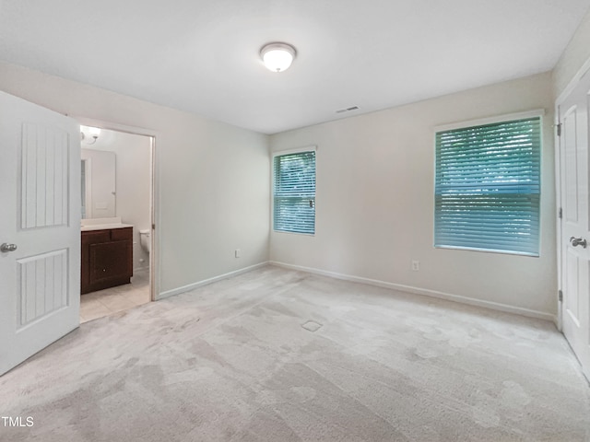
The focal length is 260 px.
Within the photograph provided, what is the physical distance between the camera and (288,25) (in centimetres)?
186

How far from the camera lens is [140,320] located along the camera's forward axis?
2672 millimetres

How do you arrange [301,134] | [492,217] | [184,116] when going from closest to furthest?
[492,217] → [184,116] → [301,134]

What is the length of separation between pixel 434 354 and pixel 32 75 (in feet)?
14.1

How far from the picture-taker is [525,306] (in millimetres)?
2750

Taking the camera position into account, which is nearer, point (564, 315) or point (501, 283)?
point (564, 315)

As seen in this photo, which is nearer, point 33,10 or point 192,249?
point 33,10

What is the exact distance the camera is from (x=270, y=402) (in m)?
1.57

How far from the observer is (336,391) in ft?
5.44

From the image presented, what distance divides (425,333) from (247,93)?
123 inches

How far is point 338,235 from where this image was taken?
412 cm

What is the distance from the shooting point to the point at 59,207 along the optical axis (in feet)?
7.57

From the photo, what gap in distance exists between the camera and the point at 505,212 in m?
2.84

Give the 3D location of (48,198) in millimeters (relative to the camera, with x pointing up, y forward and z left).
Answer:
(192, 2199, 2097)

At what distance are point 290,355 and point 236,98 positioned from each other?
285cm

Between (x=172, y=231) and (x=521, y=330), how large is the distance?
3.99 m

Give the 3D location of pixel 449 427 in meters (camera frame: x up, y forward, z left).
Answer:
(-1.11, 1.38, -0.83)

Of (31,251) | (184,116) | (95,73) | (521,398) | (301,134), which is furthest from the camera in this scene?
(301,134)

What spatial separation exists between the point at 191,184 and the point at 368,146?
2.59 m

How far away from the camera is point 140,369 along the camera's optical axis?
1.88 meters

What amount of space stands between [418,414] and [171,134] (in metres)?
3.76

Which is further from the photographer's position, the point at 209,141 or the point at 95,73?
the point at 209,141

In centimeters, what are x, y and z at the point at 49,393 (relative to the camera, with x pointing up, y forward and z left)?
(-109, 164, 155)
